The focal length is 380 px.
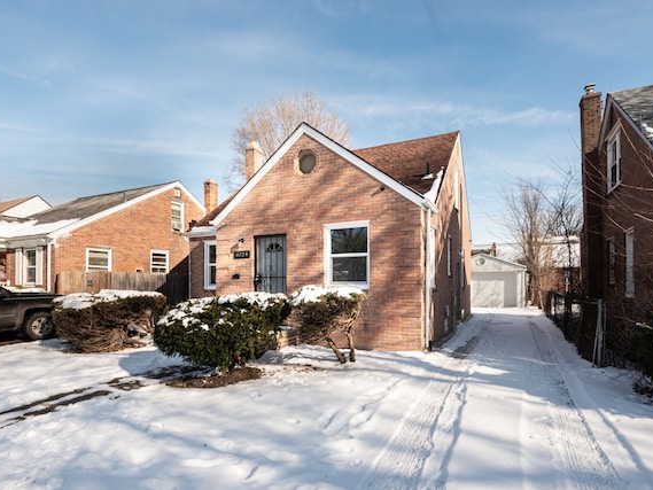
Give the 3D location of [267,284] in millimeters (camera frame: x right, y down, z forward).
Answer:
(-1704, 1142, 11179)

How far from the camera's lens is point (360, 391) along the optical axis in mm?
5861

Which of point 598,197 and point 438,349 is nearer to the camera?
point 438,349

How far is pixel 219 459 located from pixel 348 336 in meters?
4.18

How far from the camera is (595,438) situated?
4.14m

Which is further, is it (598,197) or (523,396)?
(598,197)

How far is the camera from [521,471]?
11.3ft

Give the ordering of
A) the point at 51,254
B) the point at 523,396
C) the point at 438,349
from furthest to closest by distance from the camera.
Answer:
the point at 51,254
the point at 438,349
the point at 523,396

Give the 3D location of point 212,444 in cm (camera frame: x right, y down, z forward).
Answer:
(-120, 212, 406)

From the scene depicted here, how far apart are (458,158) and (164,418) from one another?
1296 centimetres

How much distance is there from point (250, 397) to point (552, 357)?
23.3 feet

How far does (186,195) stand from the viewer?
22720 mm

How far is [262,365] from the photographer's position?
7.78 m

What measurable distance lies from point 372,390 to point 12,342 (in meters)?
10.4

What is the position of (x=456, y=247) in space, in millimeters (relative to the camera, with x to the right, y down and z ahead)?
(5008, 85, 14445)

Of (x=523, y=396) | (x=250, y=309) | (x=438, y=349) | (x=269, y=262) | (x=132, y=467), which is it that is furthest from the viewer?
(x=269, y=262)

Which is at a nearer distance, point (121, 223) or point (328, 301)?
point (328, 301)

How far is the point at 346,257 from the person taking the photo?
32.6 feet

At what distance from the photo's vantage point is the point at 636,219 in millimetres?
8596

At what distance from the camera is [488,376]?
6.80m

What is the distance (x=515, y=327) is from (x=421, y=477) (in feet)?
43.5

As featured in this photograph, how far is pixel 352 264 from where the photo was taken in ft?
32.3

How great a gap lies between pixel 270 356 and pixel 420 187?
19.2ft
